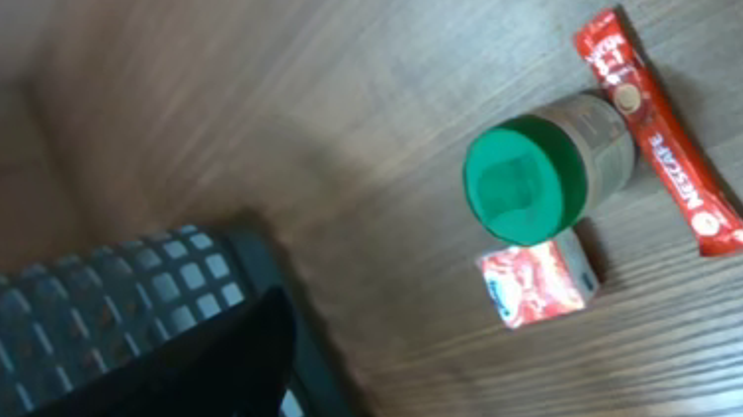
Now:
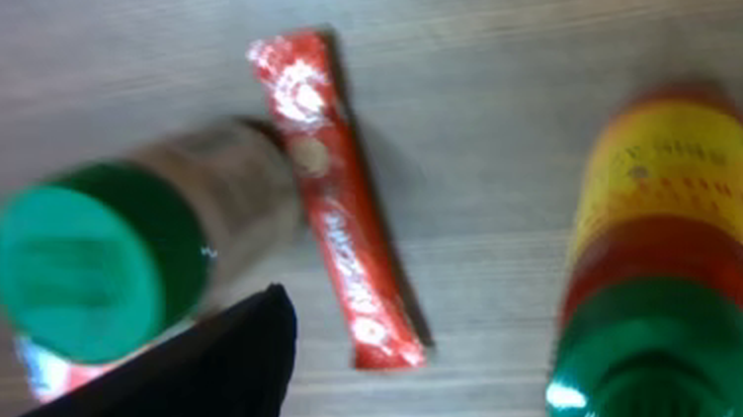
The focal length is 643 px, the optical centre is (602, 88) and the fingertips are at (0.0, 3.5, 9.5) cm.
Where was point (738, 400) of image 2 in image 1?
out of view
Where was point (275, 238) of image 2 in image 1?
[619, 175]
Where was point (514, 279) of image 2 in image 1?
out of view
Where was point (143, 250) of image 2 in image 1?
[544, 158]
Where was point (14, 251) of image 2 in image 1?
[478, 180]
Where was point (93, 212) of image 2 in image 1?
[514, 139]
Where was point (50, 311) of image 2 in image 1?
[504, 215]
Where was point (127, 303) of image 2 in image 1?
[543, 197]
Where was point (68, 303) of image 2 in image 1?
[512, 207]
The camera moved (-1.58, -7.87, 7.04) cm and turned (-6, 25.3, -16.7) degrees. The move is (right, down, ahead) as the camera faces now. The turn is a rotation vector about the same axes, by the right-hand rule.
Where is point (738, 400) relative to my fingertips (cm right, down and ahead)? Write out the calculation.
In image 1: out of view, so can't triangulate
Estimated depth ≈ 10.4 cm
Right of the camera = (x - centre x) × depth / focal length = (738 - 602) × 10.4 / 643 = 2.2 cm
Down from the camera = (y - centre y) × depth / focal length = (400 - 88) × 10.4 / 643 = 5.0 cm
Offset = (right, down, depth) - fingertips = (2.2, 5.0, 10.4) - (0.0, 3.5, 9.5) = (2.2, 1.5, 0.9) cm
Between the fingers? no
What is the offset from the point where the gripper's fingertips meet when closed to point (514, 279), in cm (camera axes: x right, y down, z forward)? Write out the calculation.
In image 1: out of view, so can't triangulate
Estimated depth ≈ 27.8 cm
Right of the camera = (x - centre x) × depth / focal length = (514 - 602) × 27.8 / 643 = -3.8 cm
Down from the camera = (y - centre y) × depth / focal length = (279 - 88) × 27.8 / 643 = 8.3 cm
Offset = (right, down, depth) - fingertips = (-3.8, 8.3, 27.8) - (0.0, 3.5, 9.5) = (-3.8, 4.8, 18.3) cm
Between the fingers? no
